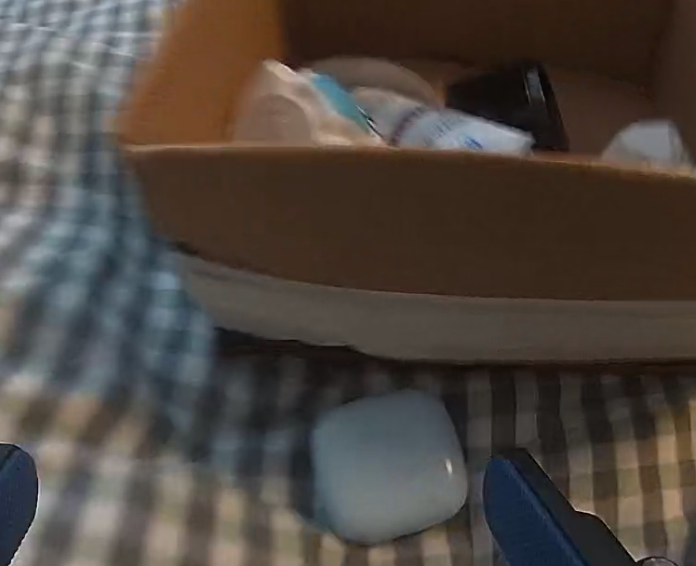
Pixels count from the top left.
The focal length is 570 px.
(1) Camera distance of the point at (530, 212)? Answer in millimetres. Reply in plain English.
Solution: Measured from the camera, the point at (530, 212) is 121 millimetres away.
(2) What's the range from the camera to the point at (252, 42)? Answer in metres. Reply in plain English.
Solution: The camera is separated from the point at (252, 42) by 0.210 metres.
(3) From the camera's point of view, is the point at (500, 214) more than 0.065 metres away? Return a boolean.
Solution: True
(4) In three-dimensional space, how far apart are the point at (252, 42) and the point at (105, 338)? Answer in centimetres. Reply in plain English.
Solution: The straight-line distance between the point at (252, 42) and the point at (105, 338) is 12.7 centimetres.
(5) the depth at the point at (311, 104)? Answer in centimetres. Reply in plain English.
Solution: The distance from the camera to the point at (311, 104) is 17.8 centimetres.
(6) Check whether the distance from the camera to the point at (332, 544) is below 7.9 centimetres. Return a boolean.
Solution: False
